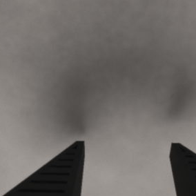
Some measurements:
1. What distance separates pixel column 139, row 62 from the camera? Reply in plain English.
The camera sees pixel column 139, row 62 at a depth of 5.8in.
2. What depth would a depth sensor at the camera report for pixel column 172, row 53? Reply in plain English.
Pixel column 172, row 53 appears at a camera distance of 5.8in.
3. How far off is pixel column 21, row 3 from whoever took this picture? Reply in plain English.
From where the picture was taken, pixel column 21, row 3 is about 5.3in away.
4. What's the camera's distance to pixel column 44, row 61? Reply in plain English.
The camera sees pixel column 44, row 61 at a depth of 5.5in.
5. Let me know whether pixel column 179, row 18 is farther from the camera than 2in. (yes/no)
yes
